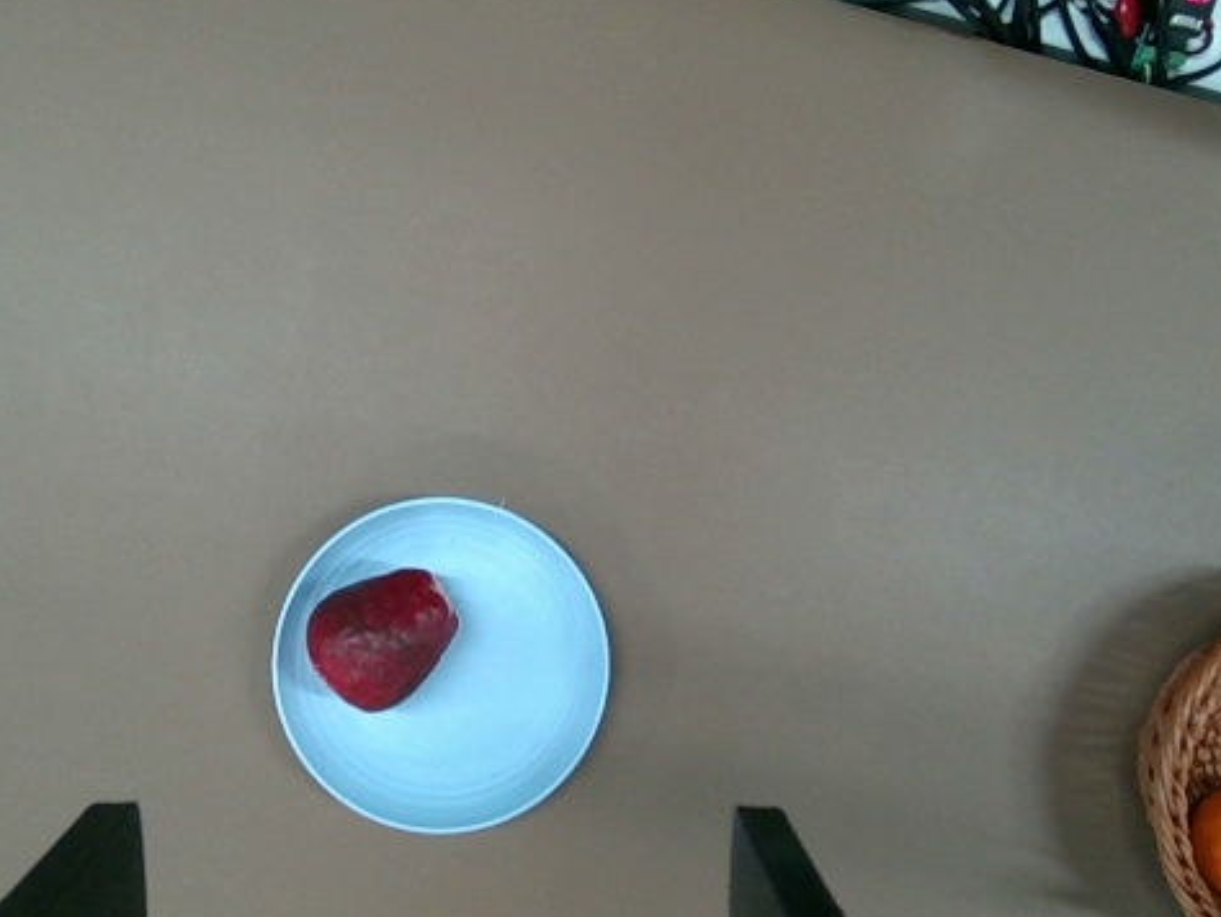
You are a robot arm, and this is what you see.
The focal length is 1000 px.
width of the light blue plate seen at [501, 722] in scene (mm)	199
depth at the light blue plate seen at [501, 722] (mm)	604
